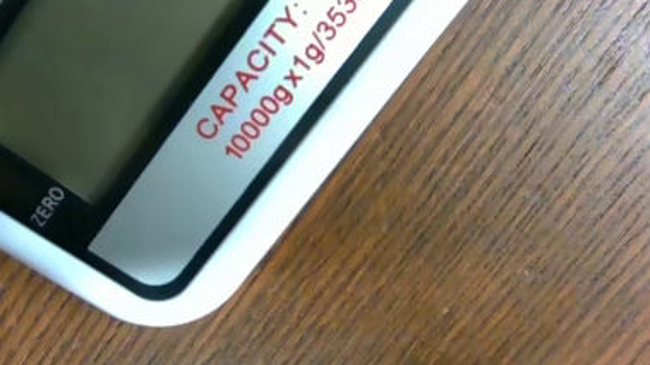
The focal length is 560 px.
**Question:** Distance of point column 547, row 165 from the lens? Round it. Tell me briefly.
**Answer:** Somewhere near 4 in.

**Question:** Quick one: point column 472, row 81 or point column 114, row 249, which is farther out from the camera? Answer in a sentence.
**Answer:** Point column 472, row 81 is more distant.

**Question:** Is point column 222, row 19 or point column 571, row 144 the nearer one? Answer in a sentence.
**Answer:** Point column 222, row 19 is the nearer one.

**Question:** How far is point column 547, row 165 located from point column 83, row 211? Round it. Answer in a sentence.
**Answer:** My estimate is 3 in.

**Question:** I need the actual distance from point column 571, row 144 to point column 114, row 249, not the on-screen one. Round it. Tell me briefly.
**Answer:** Around 3 in.

**Question:** Estimate depth: point column 261, row 143. Round it. Tell me briefly.
**Answer:** 3 in.

**Question:** So how far away from us is point column 83, row 211 in this picture? Round it. Answer in a sentence.
**Answer:** It's about 3 in away.

